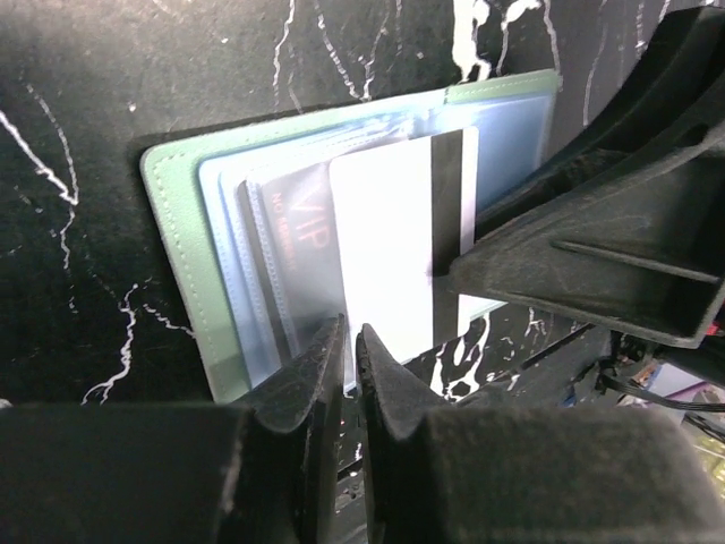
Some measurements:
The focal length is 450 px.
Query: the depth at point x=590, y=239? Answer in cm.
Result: 14.4cm
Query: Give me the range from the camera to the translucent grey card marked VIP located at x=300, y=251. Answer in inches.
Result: 5.4in
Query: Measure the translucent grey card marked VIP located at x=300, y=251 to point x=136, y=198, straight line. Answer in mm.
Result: 47mm
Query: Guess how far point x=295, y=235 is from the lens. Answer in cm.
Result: 13.3cm
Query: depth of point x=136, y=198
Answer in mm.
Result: 113mm
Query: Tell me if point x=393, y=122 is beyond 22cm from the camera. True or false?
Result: False
